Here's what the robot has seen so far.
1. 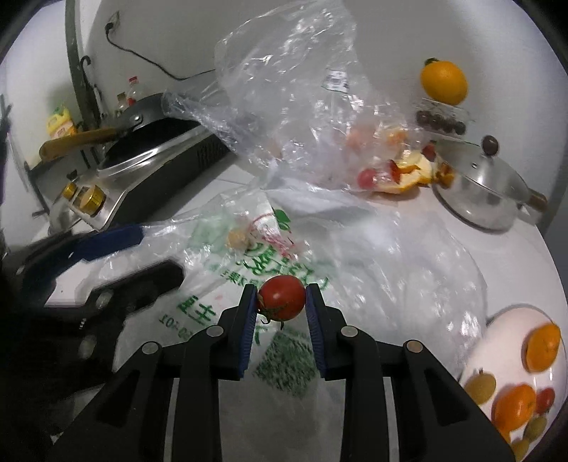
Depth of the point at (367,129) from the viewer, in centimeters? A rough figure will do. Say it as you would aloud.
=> twenty-three centimetres
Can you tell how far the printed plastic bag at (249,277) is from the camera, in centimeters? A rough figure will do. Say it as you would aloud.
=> twenty centimetres
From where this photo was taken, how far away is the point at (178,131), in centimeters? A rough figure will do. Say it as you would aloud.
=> thirty-two centimetres
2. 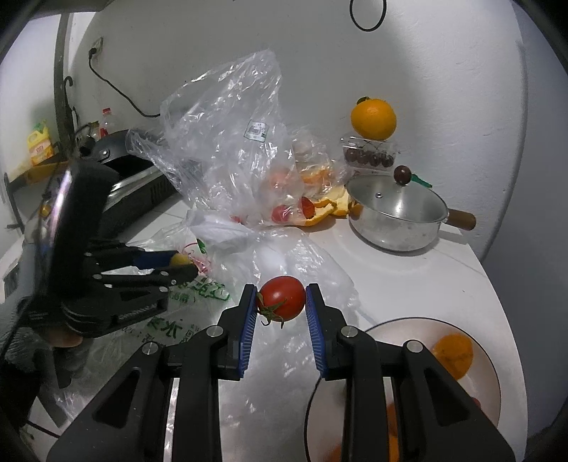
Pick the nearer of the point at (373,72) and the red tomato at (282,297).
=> the red tomato at (282,297)
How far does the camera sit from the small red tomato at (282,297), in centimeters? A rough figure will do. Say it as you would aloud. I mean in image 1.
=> eleven centimetres
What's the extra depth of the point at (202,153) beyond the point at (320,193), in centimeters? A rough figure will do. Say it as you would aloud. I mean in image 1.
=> fifteen centimetres
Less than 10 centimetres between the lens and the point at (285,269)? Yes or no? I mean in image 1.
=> no
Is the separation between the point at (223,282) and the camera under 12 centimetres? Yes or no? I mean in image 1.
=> no
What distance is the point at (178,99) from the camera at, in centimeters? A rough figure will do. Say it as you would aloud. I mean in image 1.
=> thirty-two centimetres
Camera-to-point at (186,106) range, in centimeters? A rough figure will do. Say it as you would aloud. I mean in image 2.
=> twenty-four centimetres
